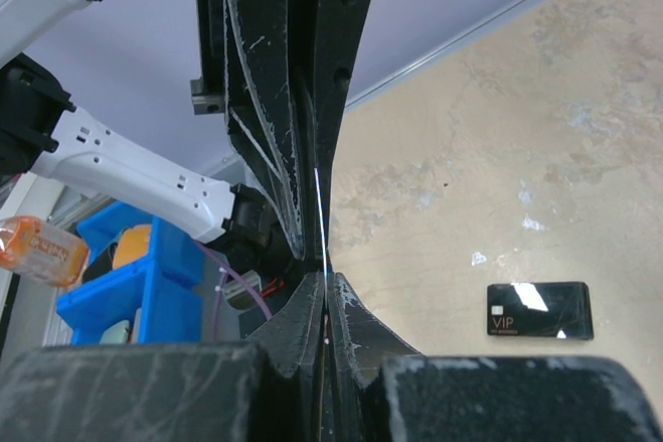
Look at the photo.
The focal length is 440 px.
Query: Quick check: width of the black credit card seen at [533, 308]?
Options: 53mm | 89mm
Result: 53mm
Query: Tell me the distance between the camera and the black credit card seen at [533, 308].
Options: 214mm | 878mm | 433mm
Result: 433mm
